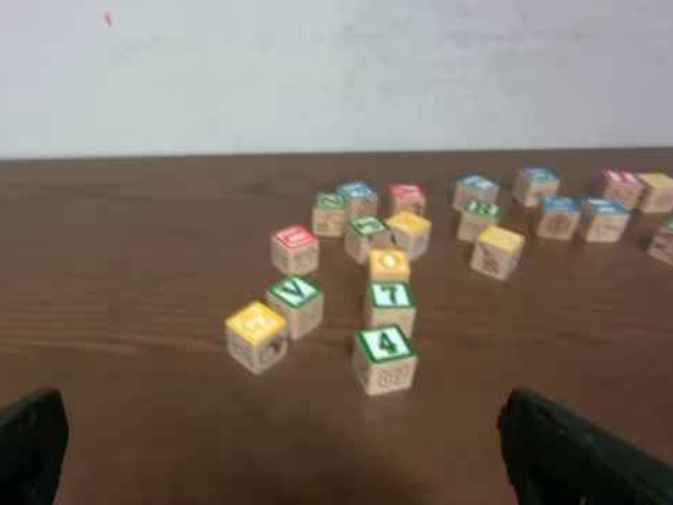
**does the wooden block @ (255, 324) fall within 0.4 metres of gripper tips**
Yes

